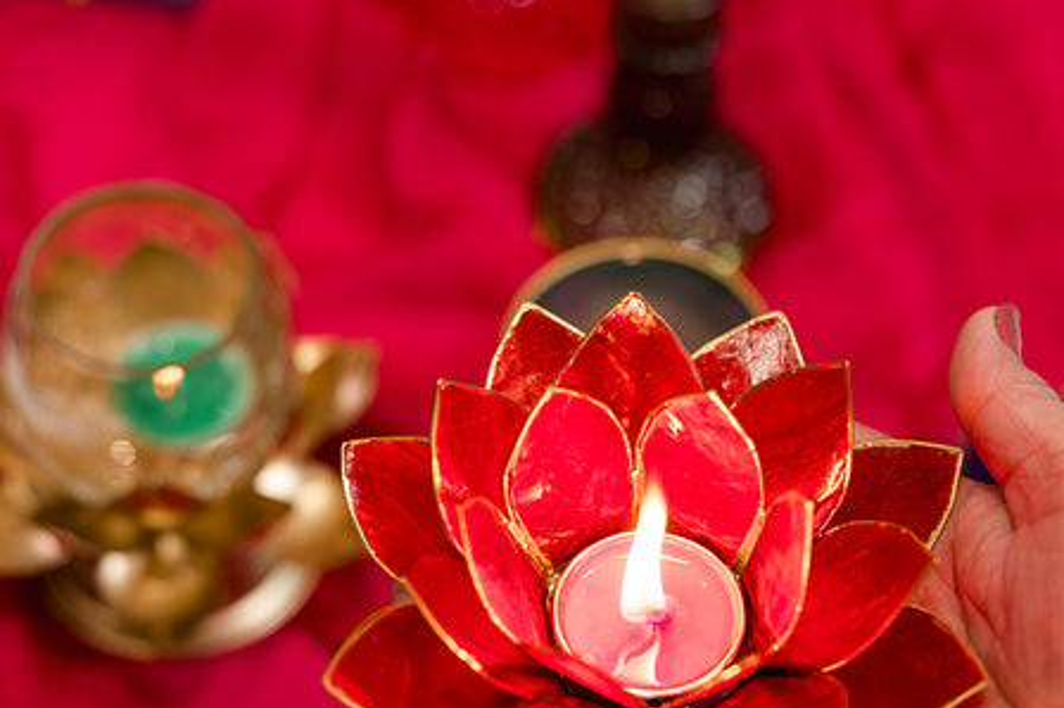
Query: Tell me how far into the scene the green candle in glass near <184, 383> sits, measured from the camera. I need it in centimeters. Roughly is fine.
Result: The depth is 63 cm.
Query: Can you tell how far the red lotus tea light holder near <670, 649> is from the camera? I need it in centimeters. Roughly is fine.
Result: Approximately 53 cm.
Query: narrower than 7 cm, the lit tea light candle near <649, 609>?
Result: Yes
Query: open gripper how much for the green candle in glass near <184, 383>? I need it in centimeters. Roughly is fine.
Result: 4 cm
Query: what's the real distance the green candle in glass near <184, 383> to the lit tea light candle near <649, 609>
I need it in centimeters. Roughly is fine.
Result: They're about 17 cm apart.
